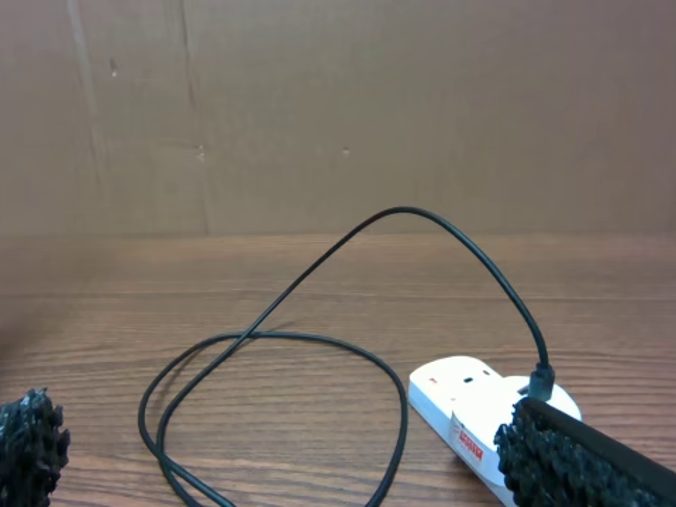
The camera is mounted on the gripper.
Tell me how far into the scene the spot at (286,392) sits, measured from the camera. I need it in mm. 359mm.
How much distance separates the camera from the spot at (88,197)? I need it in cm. 61.1cm.
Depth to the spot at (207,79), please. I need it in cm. 55.0cm.
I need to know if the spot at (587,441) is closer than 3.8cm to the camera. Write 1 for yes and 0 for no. 0
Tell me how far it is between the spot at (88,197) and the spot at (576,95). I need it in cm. 64.4cm.
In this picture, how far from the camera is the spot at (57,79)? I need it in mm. 543mm.
